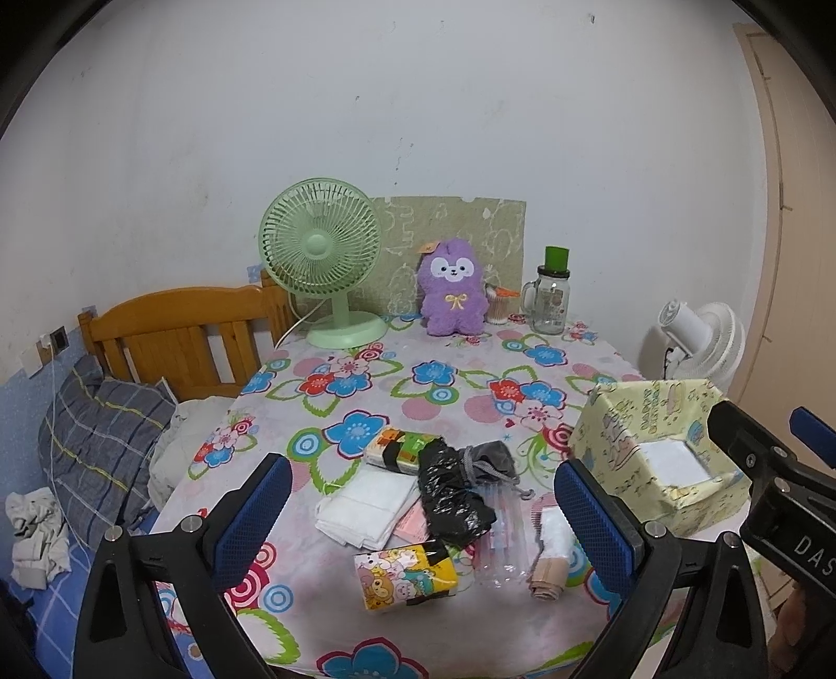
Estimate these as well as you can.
> Which half of the photo could you skip when looking for the green cap at x=556, y=258, right or left?
left
> Sweeping upward from the bottom border of the picture, would the yellow cartoon tissue pack at x=405, y=575 be reached after the green-and-orange pack at x=400, y=449?
no
> If the arm must grab whichever item is horizontally nearer the right edge of the image, which does it take, the green desk fan or the grey drawstring pouch?
the grey drawstring pouch
> Assuming they are the same real size, which would fill less of this camera's frame, the green-and-orange pack at x=400, y=449 or the green desk fan?
the green desk fan
> If a photographer sorted just the purple plush toy and the rolled white-and-beige bandage into near and far layers, would the rolled white-and-beige bandage go in the background or the foreground?
the foreground
